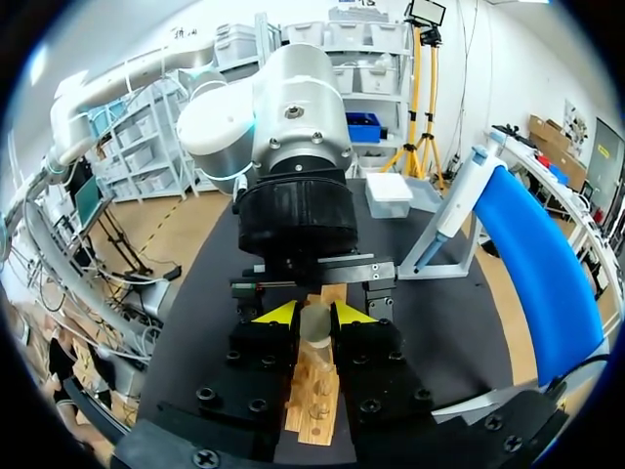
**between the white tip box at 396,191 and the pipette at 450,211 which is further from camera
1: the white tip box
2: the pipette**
1

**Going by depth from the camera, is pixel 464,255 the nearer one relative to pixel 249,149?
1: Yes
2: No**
2

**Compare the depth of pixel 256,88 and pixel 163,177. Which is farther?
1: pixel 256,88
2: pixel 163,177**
2

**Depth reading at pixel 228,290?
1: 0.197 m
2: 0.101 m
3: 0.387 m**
3

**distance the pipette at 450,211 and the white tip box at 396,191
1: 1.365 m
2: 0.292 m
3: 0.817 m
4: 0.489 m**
2

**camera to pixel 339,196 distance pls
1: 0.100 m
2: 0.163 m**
1

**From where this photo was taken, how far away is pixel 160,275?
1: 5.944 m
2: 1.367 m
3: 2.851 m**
2

